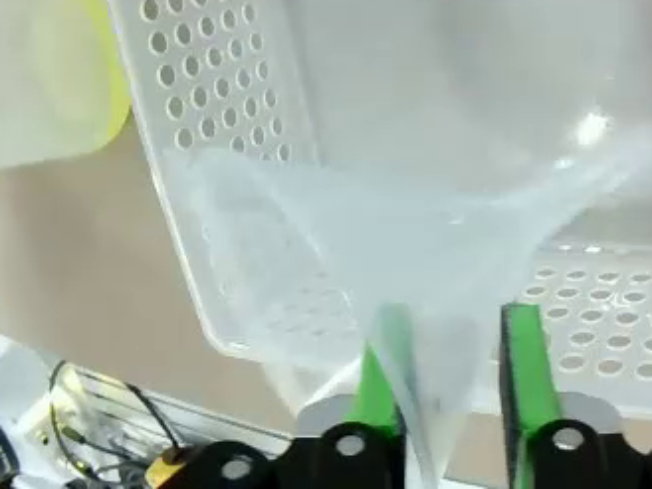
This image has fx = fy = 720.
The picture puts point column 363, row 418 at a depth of 11.3 cm.
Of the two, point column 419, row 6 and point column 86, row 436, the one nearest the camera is point column 419, row 6.
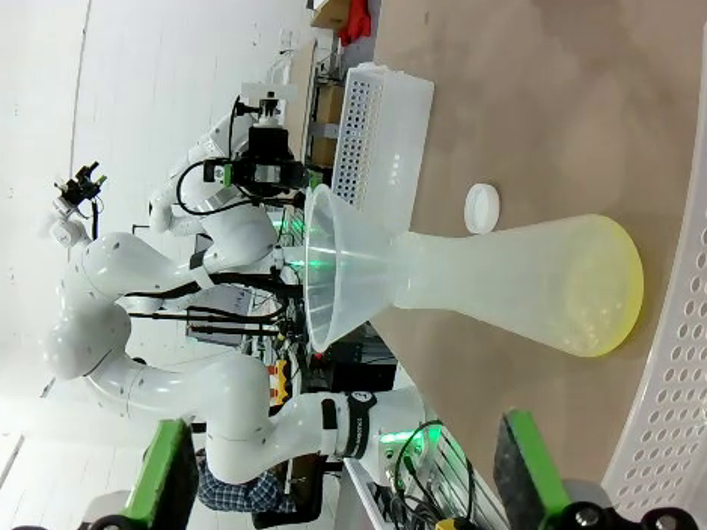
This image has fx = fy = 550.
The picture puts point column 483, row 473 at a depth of 51.8 cm.
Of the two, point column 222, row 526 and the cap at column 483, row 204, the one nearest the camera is the cap at column 483, row 204.
